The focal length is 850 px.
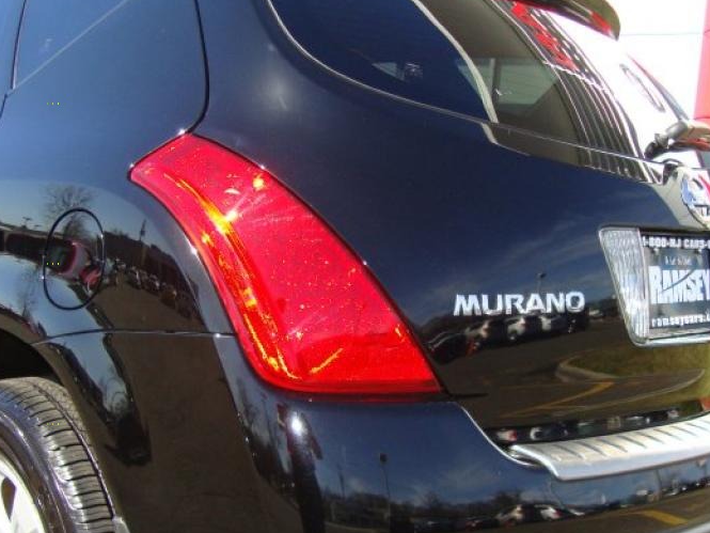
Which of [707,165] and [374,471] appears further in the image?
[707,165]

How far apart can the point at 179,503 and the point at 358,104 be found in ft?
2.63

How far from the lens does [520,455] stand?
4.99 feet

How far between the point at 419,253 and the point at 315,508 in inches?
18.8

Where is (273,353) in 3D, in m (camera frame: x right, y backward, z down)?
(-0.14, -1.45, 0.15)

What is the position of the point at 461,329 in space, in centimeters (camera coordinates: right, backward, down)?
(19, -152, 11)

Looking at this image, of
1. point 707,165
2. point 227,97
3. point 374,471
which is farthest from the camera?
point 707,165

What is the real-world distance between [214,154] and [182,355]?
0.38m

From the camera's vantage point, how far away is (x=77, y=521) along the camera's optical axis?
166 centimetres

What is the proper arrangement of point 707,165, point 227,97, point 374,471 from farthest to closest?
point 707,165 → point 227,97 → point 374,471

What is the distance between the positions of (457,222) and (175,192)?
0.52 meters

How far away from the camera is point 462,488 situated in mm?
1426

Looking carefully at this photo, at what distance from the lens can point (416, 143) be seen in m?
1.60

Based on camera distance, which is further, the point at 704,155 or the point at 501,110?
the point at 704,155

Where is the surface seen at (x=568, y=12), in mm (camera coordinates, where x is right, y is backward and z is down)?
(590, -2358, -700)

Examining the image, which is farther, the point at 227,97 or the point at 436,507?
the point at 227,97

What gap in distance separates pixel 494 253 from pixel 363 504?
52cm

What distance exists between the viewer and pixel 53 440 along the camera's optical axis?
1.74 m

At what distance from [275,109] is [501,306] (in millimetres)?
557

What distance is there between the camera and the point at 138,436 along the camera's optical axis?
1.57 meters

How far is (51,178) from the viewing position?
1886mm

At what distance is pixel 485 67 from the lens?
1849 mm

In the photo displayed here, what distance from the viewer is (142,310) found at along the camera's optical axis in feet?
5.21
